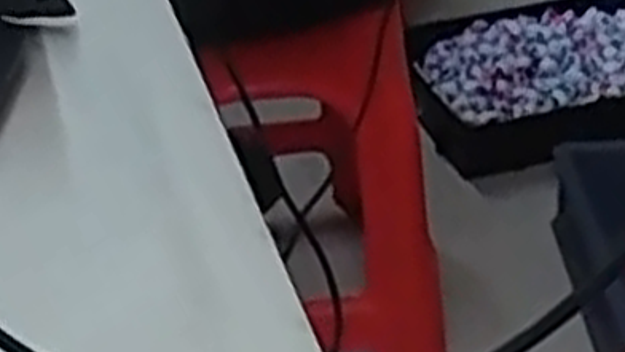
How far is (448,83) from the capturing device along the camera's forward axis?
1.824m

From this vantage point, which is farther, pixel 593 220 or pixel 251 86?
pixel 593 220

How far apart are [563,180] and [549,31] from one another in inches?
12.20

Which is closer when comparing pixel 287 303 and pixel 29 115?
pixel 287 303

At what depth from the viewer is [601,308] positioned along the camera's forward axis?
1.528 m

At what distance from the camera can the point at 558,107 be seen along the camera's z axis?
179.5 cm

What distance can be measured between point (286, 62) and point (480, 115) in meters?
0.727

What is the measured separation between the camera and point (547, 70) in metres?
1.818

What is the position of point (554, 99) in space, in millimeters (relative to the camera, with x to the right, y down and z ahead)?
(343, -109, 1805)

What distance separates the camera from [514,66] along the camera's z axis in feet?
5.994

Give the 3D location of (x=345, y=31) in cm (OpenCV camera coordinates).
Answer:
(2.9, -13.1, 113.4)

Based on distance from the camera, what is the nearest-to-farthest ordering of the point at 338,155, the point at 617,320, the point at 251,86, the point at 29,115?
1. the point at 29,115
2. the point at 251,86
3. the point at 617,320
4. the point at 338,155

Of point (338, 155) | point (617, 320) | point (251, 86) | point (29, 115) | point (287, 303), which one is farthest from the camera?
point (338, 155)

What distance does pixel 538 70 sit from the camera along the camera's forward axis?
1821mm

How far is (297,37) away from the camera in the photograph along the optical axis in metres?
1.106

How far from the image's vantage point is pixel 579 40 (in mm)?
1858

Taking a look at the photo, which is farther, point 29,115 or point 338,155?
point 338,155

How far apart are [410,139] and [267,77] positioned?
0.279 meters

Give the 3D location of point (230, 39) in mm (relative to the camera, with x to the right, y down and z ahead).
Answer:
(-69, -116, 1058)

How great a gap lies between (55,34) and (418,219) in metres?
0.797

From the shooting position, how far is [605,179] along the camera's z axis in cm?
165.4

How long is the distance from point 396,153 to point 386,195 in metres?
0.048

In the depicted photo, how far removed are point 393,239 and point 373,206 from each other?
1.97 inches
